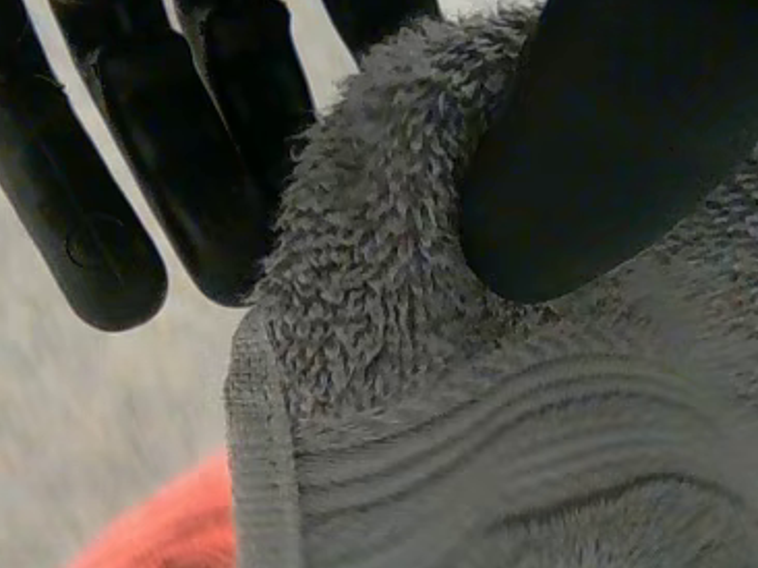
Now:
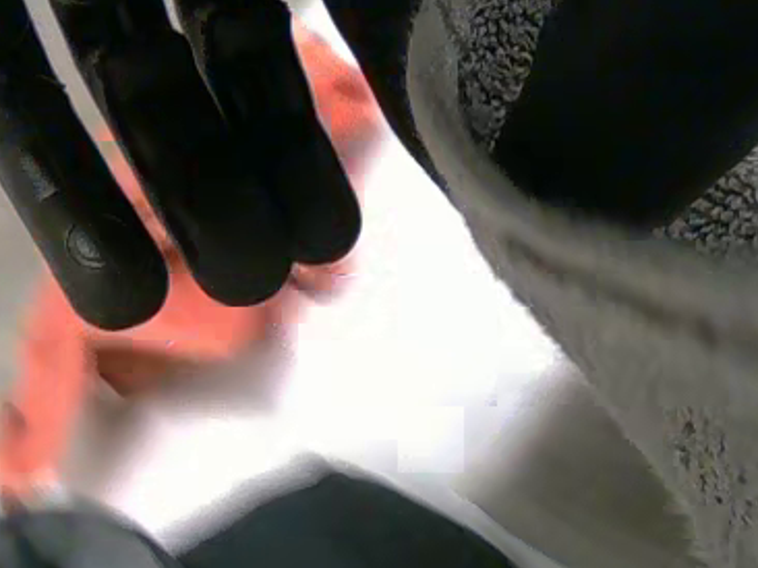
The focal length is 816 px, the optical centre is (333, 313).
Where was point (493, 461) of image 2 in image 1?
out of view
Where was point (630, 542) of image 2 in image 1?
out of view
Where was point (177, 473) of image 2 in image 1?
out of view
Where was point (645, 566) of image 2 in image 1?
out of view
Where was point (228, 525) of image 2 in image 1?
out of view
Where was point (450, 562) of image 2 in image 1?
out of view
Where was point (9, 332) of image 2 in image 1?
out of view
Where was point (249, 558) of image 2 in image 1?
out of view
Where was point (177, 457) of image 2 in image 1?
out of view
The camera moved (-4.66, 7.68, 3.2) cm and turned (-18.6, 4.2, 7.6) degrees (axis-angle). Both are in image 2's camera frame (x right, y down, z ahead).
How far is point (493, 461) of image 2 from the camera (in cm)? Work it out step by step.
In image 1: out of view, so can't triangulate
Depth ≈ 30.7 cm
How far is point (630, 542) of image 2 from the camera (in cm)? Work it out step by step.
In image 1: out of view, so can't triangulate
Depth ≈ 25.9 cm
